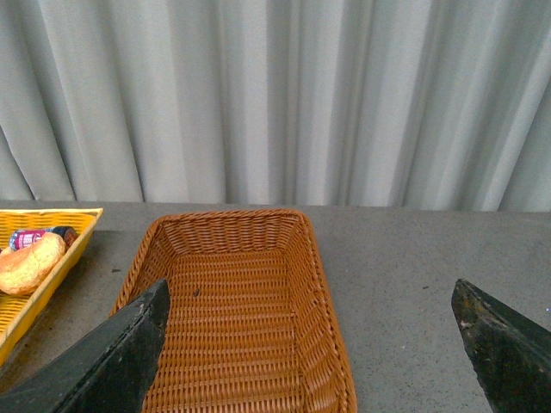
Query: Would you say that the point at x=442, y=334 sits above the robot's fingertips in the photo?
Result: No.
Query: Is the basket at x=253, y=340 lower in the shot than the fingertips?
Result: Yes.
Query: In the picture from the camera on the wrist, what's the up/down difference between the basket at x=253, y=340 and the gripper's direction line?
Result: Estimate: 26.3 cm down.
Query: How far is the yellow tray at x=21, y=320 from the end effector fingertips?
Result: That's about 42.2 cm.
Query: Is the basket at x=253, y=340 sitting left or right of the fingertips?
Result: Left, that's it.
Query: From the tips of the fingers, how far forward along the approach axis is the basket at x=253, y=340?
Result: Roughly 19.6 cm.
